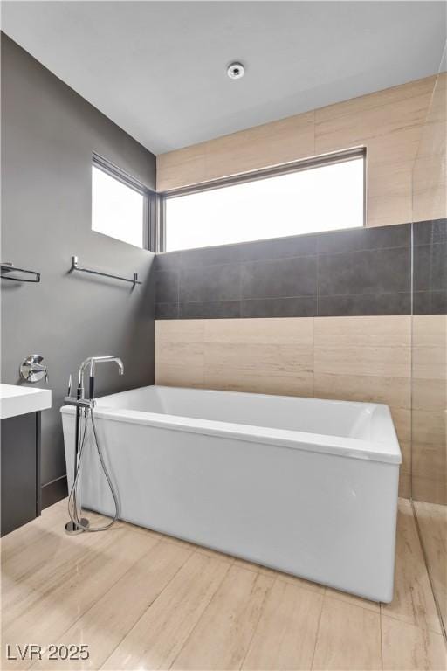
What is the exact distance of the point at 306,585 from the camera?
4.55 ft

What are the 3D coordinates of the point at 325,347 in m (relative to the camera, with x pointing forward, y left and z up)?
(2.37, -0.72, -0.08)

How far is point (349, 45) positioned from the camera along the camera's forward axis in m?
1.88

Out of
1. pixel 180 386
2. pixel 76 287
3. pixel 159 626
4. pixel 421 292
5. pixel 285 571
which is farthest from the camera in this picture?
pixel 180 386

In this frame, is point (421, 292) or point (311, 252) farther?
point (311, 252)

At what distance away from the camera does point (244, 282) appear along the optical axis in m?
2.66

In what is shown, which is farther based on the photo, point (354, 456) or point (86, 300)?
point (86, 300)

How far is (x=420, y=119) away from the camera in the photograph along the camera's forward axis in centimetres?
211

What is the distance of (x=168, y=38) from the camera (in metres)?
1.83

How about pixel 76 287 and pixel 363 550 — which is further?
pixel 76 287

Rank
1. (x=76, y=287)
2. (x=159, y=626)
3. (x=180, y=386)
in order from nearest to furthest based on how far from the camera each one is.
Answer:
1. (x=159, y=626)
2. (x=76, y=287)
3. (x=180, y=386)

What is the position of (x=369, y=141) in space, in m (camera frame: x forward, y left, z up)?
(2.26, -0.99, 1.31)

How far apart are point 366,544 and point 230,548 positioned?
0.61 metres

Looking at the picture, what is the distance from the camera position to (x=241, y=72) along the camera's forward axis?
80.9 inches

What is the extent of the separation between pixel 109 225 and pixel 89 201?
1.18 ft

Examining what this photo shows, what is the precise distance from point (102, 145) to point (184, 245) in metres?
0.98

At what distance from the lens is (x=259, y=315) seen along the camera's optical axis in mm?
2590

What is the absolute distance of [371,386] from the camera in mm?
2225

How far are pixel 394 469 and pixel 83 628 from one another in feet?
4.11

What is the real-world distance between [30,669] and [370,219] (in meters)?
2.71

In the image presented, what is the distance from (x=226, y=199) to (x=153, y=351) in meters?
1.47

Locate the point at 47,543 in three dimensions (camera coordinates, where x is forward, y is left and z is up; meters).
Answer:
(1.66, 0.87, -1.03)

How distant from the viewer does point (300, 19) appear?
5.67 feet
